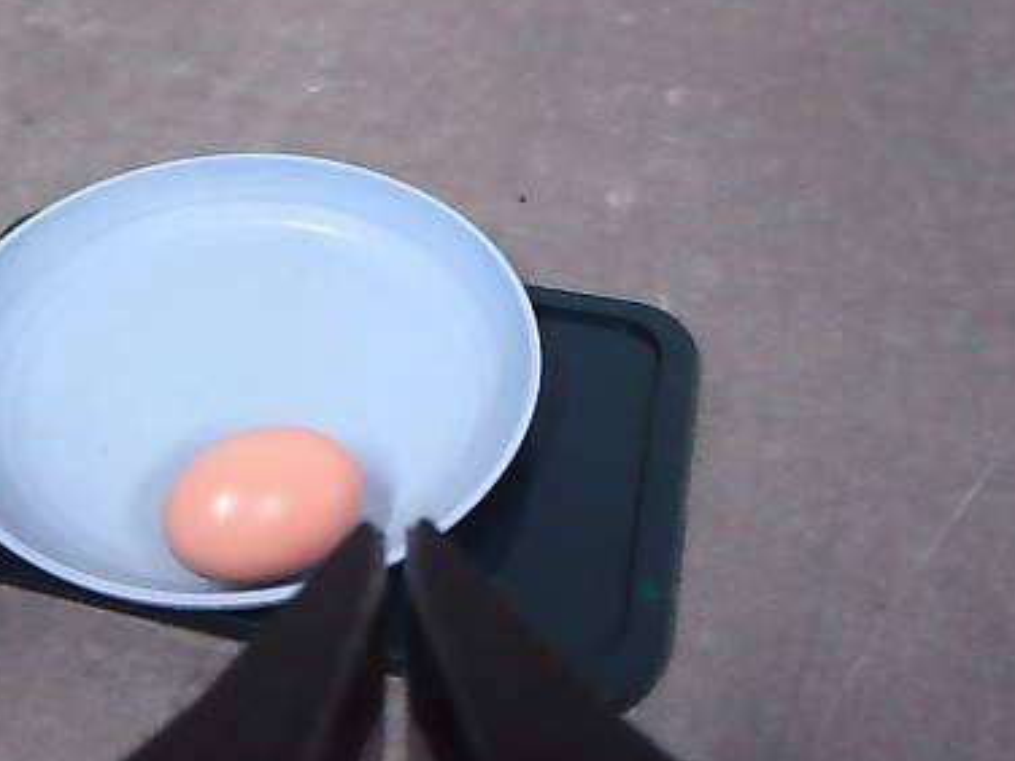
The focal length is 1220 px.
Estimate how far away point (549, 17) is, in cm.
62.9
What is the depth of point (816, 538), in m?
0.39
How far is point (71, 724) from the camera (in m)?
0.34
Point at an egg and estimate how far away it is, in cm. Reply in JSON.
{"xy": [268, 497], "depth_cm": 34.1}
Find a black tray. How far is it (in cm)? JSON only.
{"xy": [573, 535], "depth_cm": 38.2}
